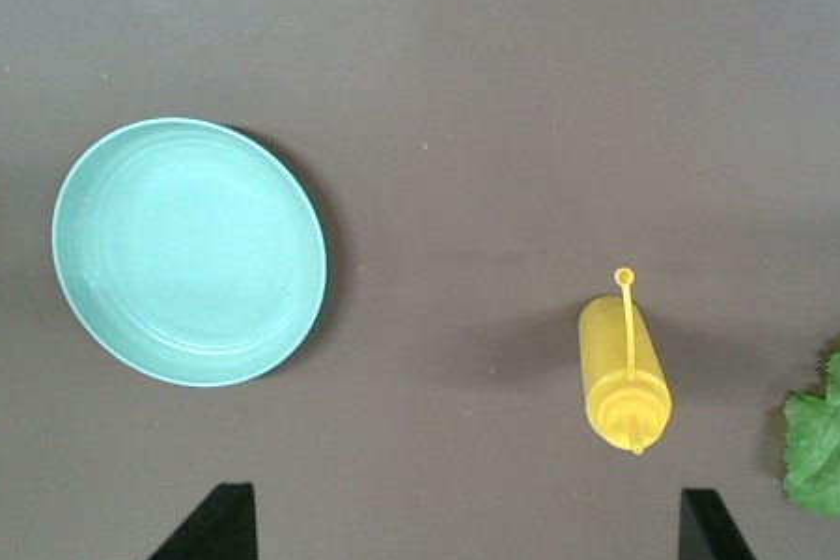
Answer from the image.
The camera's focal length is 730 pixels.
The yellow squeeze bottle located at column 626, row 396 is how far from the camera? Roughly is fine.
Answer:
~0.39 m.
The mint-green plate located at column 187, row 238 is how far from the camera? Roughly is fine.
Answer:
~0.53 m.
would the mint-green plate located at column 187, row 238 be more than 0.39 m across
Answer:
No.
